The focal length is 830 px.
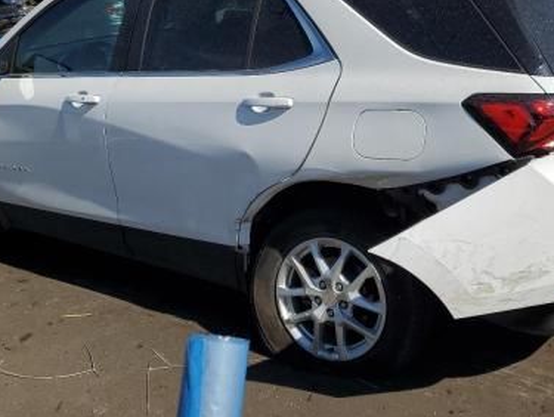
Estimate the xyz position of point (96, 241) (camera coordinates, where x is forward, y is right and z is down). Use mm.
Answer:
(4254, -908, 165)

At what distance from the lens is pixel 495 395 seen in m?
3.29

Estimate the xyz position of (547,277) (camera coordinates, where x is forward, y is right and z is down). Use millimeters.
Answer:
(2810, 924, 235)

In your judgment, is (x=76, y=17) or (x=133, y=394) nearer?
(x=133, y=394)

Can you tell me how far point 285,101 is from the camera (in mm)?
3251

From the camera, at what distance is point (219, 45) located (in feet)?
11.7

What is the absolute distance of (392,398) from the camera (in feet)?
10.8

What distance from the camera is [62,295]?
4553 millimetres

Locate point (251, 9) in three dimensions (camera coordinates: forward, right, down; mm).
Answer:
(3483, -107, -842)

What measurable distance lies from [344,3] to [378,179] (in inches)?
28.2

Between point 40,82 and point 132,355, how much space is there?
5.00ft

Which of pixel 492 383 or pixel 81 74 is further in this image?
pixel 81 74

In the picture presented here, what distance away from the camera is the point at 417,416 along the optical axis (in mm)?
3168

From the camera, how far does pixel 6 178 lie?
4.63 m

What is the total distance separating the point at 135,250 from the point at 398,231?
1500mm

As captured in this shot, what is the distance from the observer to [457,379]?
3420 millimetres

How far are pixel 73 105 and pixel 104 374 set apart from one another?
131 cm

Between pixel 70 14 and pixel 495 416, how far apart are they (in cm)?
284

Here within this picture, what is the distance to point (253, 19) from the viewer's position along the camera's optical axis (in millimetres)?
3465

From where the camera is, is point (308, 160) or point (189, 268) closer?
point (308, 160)

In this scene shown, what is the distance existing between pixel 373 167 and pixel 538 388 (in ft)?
3.76
